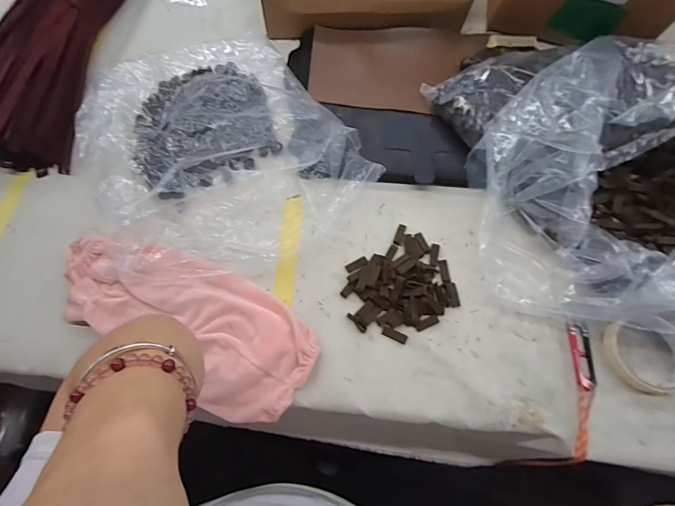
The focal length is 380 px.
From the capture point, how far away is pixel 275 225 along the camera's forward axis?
0.496m

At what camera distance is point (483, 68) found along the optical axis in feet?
1.716

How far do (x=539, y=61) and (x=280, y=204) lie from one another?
385 mm

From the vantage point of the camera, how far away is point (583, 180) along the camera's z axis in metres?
0.484

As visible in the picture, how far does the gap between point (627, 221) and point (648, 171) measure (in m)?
0.084

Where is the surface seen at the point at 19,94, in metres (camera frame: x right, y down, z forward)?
(-0.416, -0.207, 0.465)

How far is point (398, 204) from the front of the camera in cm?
52.0

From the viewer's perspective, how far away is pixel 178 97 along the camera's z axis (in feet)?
1.739

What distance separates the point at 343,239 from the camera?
489 millimetres

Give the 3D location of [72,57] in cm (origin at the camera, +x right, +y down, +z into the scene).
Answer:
(-38.4, -28.3, 52.0)

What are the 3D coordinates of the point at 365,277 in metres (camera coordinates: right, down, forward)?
(0.031, 0.030, 0.460)

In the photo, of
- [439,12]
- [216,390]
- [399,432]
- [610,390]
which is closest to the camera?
[216,390]

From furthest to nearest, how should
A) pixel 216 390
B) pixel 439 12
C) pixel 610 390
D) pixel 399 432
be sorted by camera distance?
pixel 439 12, pixel 399 432, pixel 610 390, pixel 216 390

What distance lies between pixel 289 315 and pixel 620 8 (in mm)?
645

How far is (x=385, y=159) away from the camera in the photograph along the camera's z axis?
0.515m

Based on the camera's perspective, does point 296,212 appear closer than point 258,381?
No

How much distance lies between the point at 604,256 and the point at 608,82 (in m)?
0.224

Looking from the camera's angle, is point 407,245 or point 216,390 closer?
point 216,390

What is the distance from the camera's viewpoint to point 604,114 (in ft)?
1.629

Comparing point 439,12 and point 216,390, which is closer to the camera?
point 216,390

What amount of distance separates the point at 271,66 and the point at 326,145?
0.171 metres

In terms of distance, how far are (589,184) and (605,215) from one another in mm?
83

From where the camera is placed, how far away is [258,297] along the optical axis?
436mm
